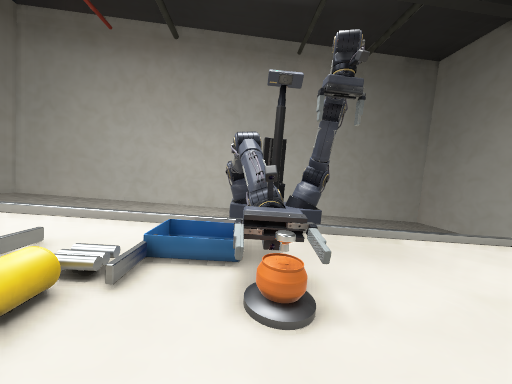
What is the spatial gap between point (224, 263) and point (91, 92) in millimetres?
7602

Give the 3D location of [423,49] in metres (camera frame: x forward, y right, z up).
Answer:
(5.932, 4.742, 4.034)

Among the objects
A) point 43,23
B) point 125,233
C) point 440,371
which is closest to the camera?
point 440,371

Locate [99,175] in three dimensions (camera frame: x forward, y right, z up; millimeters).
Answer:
(5989, -4474, 472)

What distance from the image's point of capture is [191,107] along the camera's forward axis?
6021 millimetres

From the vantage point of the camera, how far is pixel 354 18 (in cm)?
504.4

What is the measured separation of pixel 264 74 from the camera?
6.09 metres

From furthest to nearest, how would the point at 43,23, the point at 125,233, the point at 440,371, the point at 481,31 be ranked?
the point at 43,23, the point at 481,31, the point at 125,233, the point at 440,371

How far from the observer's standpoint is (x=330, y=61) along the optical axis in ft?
20.31

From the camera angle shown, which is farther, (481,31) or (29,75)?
(29,75)

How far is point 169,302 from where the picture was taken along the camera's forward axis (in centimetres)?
27.7

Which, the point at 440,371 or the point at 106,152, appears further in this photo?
the point at 106,152

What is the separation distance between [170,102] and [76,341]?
6.76 m

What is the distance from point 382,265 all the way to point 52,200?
707.2 centimetres

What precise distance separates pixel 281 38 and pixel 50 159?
735.7 centimetres

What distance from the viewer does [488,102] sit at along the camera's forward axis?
502.0 centimetres

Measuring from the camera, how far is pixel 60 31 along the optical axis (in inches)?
222.22

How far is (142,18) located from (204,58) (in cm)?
186.3

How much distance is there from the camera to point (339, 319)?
272 millimetres

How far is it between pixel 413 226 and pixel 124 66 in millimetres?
9236

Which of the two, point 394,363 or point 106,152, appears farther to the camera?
point 106,152

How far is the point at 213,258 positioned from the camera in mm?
410

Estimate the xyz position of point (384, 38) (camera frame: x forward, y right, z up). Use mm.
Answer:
(4972, 3050, 3643)
